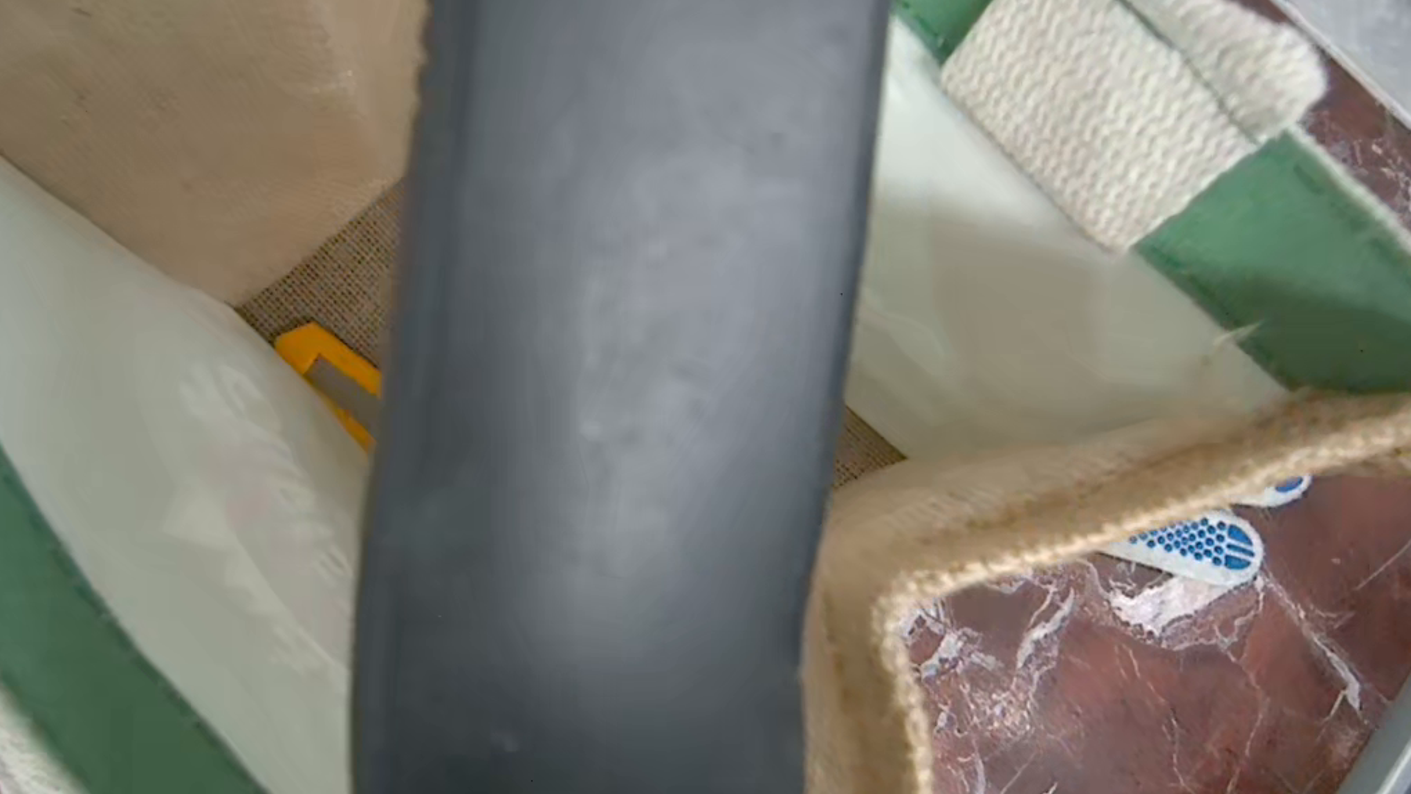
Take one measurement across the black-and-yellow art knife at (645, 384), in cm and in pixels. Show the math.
Actual size ≈ 3.2 cm
Edges: (386, 362), (841, 401)
Size in pixels = √((841 - 386)² + (401 - 362)²) = 457 px
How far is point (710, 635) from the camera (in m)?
0.066
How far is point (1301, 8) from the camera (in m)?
0.462
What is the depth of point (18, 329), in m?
0.155
